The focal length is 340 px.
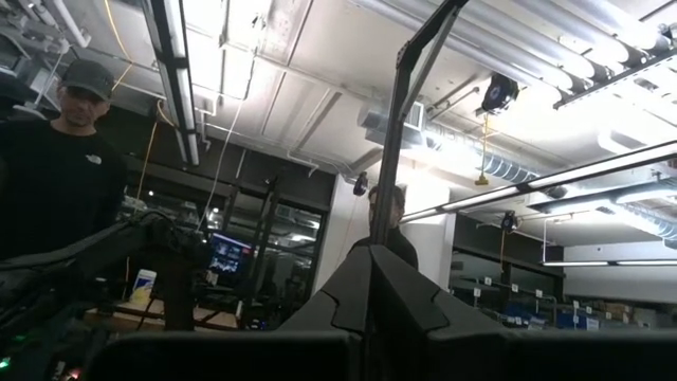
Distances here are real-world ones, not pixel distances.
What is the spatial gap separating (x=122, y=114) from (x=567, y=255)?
6.60m

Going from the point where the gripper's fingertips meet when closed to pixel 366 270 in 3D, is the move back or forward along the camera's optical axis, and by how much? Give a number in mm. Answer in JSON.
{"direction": "back", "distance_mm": 24}

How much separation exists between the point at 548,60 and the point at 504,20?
0.43m

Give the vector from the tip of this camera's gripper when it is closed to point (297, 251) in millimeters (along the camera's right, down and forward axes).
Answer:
(-609, 780, 4659)

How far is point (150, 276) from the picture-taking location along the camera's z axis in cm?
239.4

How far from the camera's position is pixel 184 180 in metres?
4.47

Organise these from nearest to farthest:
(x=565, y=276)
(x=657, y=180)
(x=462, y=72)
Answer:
(x=462, y=72) → (x=657, y=180) → (x=565, y=276)

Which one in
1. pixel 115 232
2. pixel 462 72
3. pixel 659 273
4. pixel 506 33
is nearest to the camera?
pixel 115 232

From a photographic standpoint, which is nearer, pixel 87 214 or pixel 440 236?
pixel 87 214

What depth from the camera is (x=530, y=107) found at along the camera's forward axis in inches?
109.30

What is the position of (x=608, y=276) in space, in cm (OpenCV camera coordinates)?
(374.6, 115.8, 473.2)

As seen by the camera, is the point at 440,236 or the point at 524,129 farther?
the point at 440,236

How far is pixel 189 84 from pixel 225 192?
2.19m

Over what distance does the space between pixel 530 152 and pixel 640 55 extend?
1.58m

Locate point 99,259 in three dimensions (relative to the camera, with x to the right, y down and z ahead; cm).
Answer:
(-31.2, 8.5, 43.9)

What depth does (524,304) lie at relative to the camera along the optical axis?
485.4 cm

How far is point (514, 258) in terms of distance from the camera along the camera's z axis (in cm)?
511.5

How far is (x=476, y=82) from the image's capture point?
269.6 centimetres

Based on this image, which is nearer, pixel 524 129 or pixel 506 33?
pixel 506 33

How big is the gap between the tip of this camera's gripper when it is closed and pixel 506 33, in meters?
2.14

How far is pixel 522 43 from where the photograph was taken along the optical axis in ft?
6.17

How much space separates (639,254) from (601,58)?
3882 mm

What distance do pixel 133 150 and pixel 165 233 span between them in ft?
14.86

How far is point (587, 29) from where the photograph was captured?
1698 mm

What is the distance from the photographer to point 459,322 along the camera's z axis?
60 millimetres

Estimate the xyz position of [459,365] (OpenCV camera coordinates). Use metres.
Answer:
(0.016, 0.023, 0.046)

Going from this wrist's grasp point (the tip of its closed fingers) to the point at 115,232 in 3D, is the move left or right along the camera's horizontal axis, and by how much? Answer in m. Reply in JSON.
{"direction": "left", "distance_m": 0.324}
